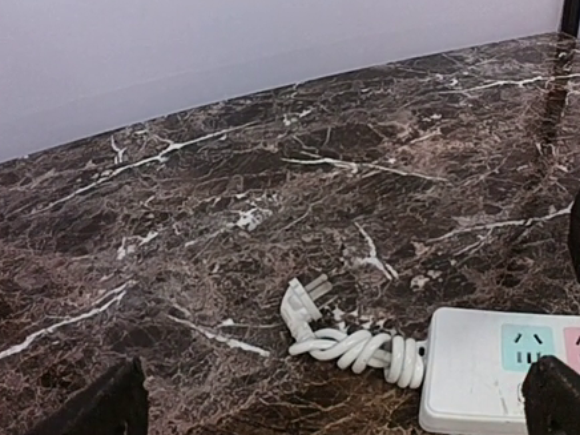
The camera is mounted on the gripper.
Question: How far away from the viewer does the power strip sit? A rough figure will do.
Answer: 24 cm

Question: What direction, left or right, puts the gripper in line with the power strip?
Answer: Right

